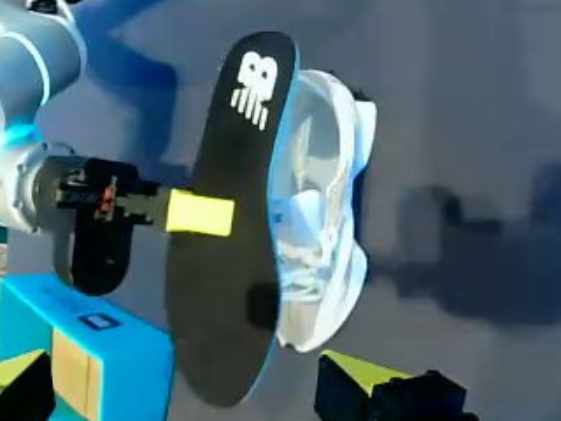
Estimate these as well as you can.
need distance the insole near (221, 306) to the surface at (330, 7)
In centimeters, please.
39.3 centimeters
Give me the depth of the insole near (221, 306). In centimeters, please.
23.2 centimeters
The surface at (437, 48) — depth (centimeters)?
37.1 centimeters
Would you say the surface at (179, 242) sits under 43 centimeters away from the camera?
yes
